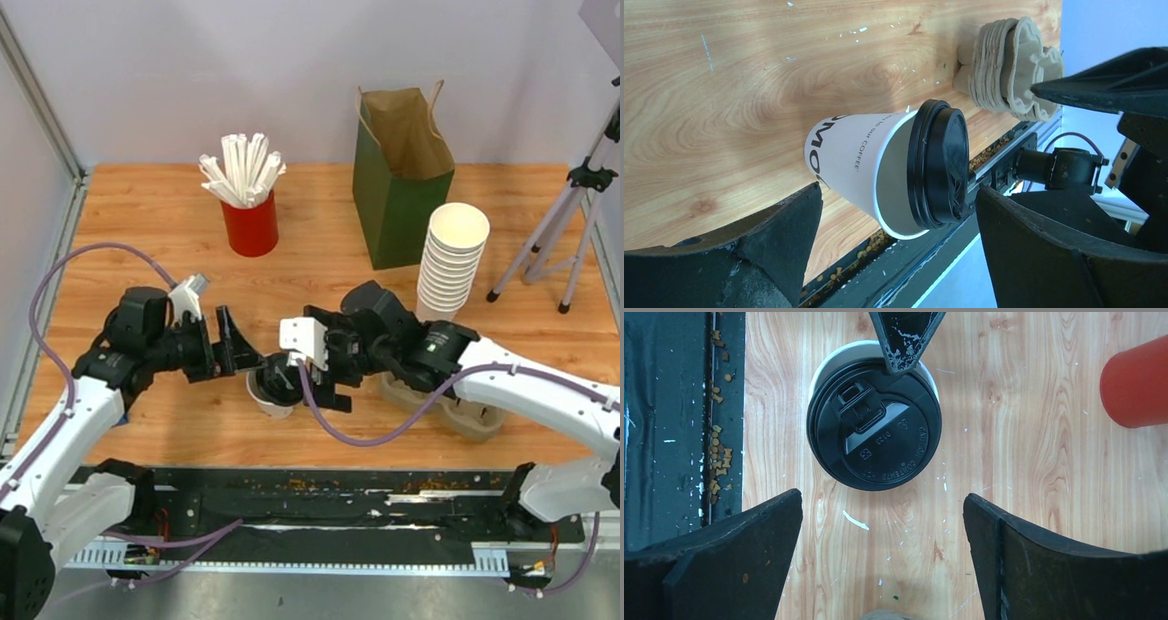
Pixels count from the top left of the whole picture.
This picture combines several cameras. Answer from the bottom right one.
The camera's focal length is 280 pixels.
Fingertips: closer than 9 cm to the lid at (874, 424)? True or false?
True

